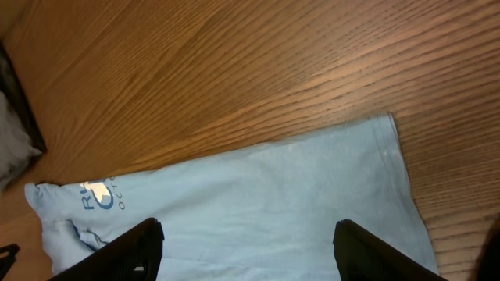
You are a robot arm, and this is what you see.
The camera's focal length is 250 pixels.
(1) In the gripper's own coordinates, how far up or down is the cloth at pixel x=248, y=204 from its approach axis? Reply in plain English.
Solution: It's 131 mm down.
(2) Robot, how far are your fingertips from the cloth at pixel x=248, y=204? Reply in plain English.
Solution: approx 223 mm
